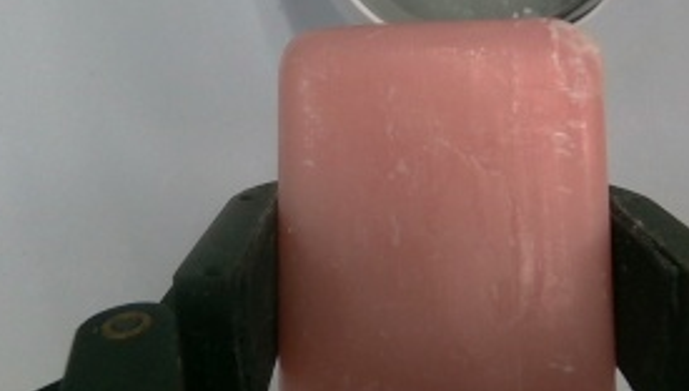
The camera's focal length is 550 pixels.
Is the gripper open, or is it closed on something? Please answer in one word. Closed
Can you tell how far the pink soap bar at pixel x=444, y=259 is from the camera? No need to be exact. 8 cm.
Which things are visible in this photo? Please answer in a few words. Pink bar, dark gripper jaws, part of a rimmed object, pale surface
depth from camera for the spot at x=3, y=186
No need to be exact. 19 cm.
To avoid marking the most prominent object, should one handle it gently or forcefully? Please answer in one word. Gently
